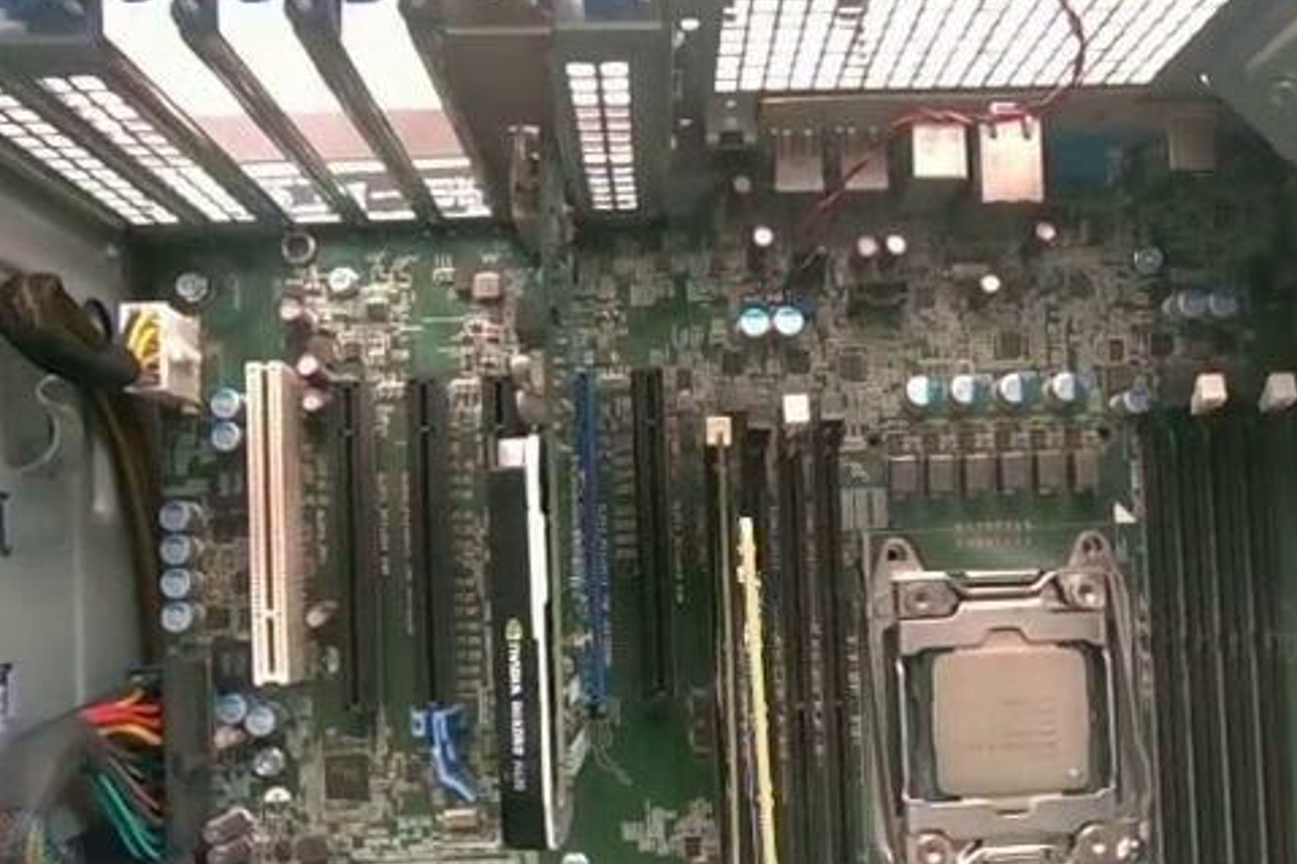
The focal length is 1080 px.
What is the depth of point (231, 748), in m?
0.290
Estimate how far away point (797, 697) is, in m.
0.297
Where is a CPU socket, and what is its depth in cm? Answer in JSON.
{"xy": [1000, 670], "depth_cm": 29.5}
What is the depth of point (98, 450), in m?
0.278
